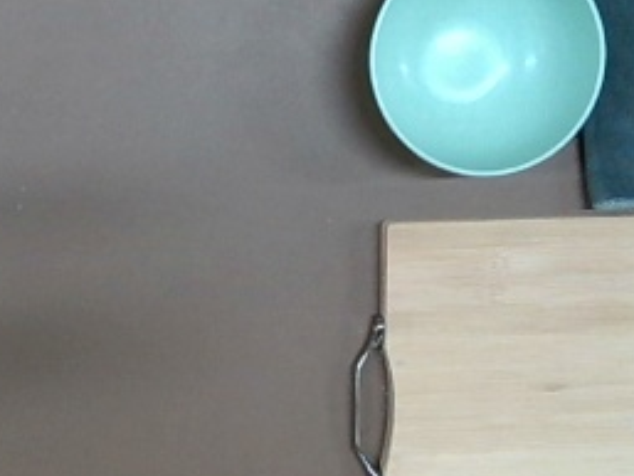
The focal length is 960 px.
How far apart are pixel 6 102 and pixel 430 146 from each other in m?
0.26

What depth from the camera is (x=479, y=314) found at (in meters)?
0.62

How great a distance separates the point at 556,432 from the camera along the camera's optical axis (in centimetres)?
63.9

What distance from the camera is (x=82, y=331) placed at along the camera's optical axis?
0.59 m

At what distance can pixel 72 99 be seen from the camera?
568 mm

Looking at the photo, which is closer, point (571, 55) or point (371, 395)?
point (571, 55)

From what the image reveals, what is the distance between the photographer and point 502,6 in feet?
1.92

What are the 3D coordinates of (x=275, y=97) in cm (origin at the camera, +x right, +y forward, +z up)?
(-2.7, 58.8, 8.7)

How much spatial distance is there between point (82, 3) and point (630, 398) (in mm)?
422

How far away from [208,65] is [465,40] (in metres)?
0.16

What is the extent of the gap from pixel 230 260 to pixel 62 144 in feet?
0.42

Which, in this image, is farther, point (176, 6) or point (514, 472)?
point (514, 472)

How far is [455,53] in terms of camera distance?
0.59 meters

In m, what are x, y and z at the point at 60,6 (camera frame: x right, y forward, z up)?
(-0.155, 0.558, 0.141)

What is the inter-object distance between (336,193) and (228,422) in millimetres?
161

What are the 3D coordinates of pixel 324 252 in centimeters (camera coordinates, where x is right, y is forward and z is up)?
(0.3, 60.8, -0.9)

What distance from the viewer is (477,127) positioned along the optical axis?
594mm

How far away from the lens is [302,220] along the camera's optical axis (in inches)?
23.75

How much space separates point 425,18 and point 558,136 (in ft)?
0.34

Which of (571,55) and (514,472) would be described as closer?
(571,55)

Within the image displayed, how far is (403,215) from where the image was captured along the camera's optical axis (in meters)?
0.61
